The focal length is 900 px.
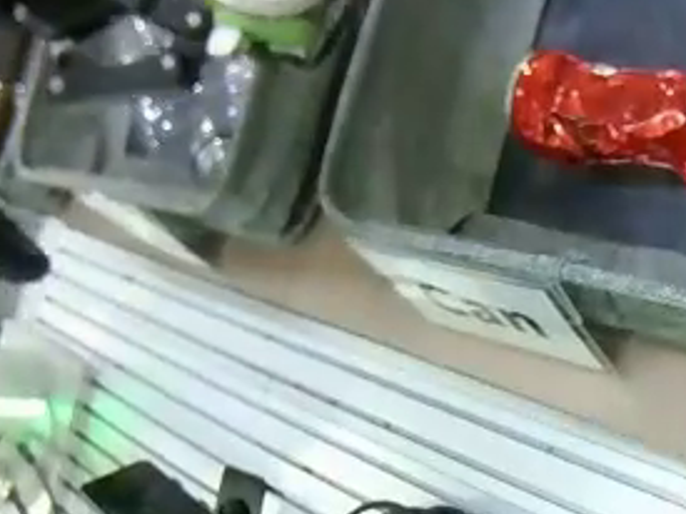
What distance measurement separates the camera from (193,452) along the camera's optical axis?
2.742 feet

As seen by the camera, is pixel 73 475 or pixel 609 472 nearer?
pixel 609 472

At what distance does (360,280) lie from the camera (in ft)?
1.758

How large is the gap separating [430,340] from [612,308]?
0.147 meters

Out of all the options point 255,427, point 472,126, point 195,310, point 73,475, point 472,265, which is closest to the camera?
point 472,265

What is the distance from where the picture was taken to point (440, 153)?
494 millimetres

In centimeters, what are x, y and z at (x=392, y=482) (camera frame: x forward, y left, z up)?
(66.6, -3.5, -16.8)

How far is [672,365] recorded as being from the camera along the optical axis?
38.8 cm

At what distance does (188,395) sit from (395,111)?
0.466 metres

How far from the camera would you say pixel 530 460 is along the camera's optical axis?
0.581 m

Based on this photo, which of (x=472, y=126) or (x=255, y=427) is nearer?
(x=472, y=126)

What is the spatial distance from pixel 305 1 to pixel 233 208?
247mm

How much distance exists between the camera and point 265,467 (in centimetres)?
76.3

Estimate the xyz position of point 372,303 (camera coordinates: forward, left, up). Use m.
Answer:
(0.525, -0.017, -0.026)

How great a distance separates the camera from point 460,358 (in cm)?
47.1

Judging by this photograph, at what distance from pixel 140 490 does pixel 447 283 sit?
1.433 feet

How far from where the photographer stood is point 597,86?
1.305 feet

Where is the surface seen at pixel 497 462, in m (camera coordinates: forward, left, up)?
(0.599, -0.104, -0.139)

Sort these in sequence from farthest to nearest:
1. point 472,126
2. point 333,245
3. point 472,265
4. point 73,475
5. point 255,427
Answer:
point 73,475, point 255,427, point 333,245, point 472,126, point 472,265

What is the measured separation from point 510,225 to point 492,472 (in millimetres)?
217

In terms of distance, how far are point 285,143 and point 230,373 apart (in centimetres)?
33.9

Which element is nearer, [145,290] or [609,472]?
[609,472]

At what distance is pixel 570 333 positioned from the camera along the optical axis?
0.387 m
